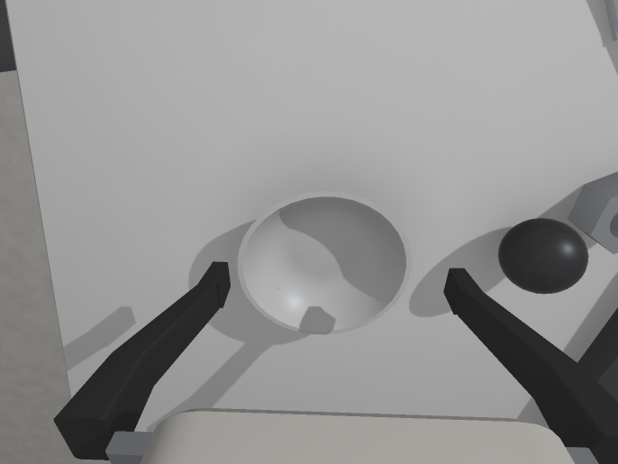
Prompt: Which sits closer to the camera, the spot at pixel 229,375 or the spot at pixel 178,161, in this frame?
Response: spot at pixel 178,161

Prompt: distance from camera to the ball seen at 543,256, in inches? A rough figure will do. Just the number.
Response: 7

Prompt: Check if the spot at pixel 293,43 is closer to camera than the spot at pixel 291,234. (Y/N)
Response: Y

